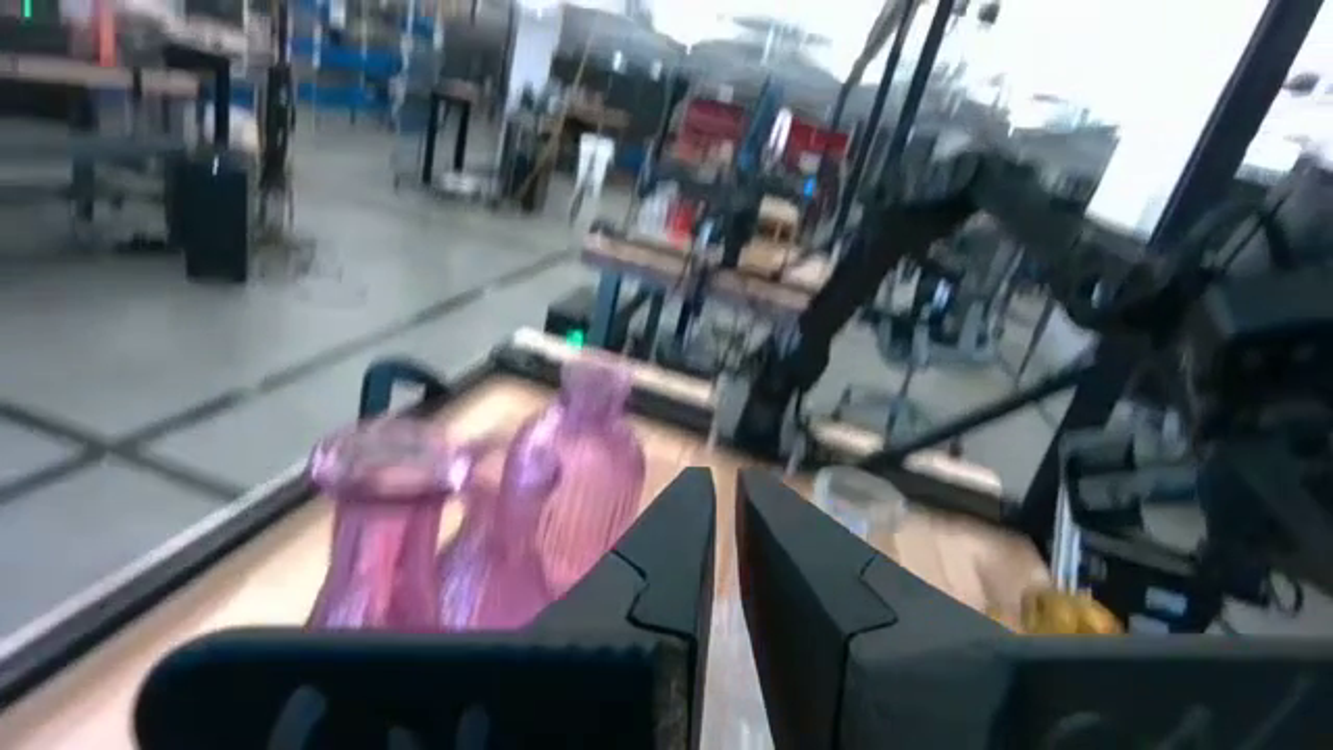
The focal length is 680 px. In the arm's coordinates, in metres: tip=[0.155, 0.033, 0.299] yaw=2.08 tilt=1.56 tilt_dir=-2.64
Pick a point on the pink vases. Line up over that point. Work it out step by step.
Pink vases: pixel (502, 511)
Going straight down, the gripper lands: below the image
Offset right in the image: about -0.051 m
Offset up in the image: about 0.103 m
Image right, in the arm's axes = (cos(yaw), sin(yaw)) = (cos(2.08), sin(2.08)) = (-0.487, 0.873)
Image up, in the arm's axes = (-sin(yaw), cos(yaw)) = (-0.873, -0.487)
Move = offset right * image right + offset up * image up = -0.051 * (-0.487, 0.873) + 0.103 * (-0.873, -0.487) = (-0.065, -0.095) m
Goal = tip + move = (0.155, 0.033) + (-0.065, -0.095) = (0.090, -0.062) m
Length of the move = sqrt((-0.065)^2 + (-0.095)^2) = 0.115 m
Already lined up (within 0.02 m)? 0.115 >= 0.02, so no
